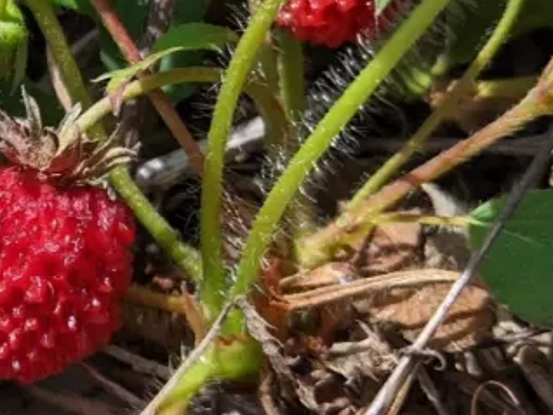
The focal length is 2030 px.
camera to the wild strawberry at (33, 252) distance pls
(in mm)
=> 143 mm
